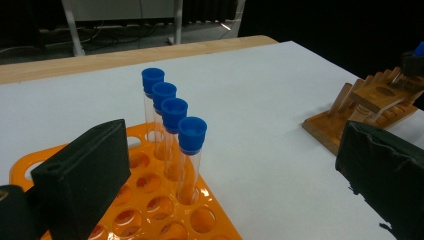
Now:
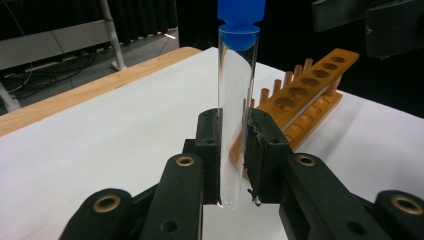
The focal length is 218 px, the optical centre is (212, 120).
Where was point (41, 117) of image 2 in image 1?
[148, 60]
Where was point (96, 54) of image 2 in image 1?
[156, 27]
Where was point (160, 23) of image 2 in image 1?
[220, 13]
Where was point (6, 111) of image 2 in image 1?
[75, 57]
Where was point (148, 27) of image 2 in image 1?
[208, 14]
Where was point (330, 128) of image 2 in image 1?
[401, 132]
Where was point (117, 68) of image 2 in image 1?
[172, 44]
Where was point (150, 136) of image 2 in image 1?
[243, 95]
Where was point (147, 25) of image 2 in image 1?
[208, 11]
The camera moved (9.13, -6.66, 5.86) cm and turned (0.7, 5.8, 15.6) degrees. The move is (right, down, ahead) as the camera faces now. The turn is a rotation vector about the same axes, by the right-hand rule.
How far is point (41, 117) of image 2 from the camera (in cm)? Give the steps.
Same point in image 1: (148, 60)
Lens distortion: small
Without the rotation = (148, 60) rotated by (-0.7, -5.8, -15.6) degrees = (110, 84)
Parallax in x = 110 - 41 = 69 px
Pixels from centre = 110 - 212 = -102 px
Depth = (focal length * move right - pixels from centre * move ahead) / parallax = (218 * 9.13 - (-102) * 5.86) / 69 = (1990.34 - (-597.72)) / 69 = 2588.06 / 69 = 37.5 cm
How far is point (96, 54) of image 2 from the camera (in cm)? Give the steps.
Same point in image 1: (156, 27)
Lens distortion: small
Without the rotation = (156, 27) rotated by (-0.7, -5.8, -15.6) degrees = (109, 49)
Parallax in x = 109 - 96 = 13 px
Pixels from centre = 109 - 212 = -103 px
Depth = (focal length * move right - pixels from centre * move ahead) / parallax = (218 * 9.13 - (-103) * 5.86) / 13 = (1990.34 - (-603.58)) / 13 = 2593.92 / 13 = 199.5 cm
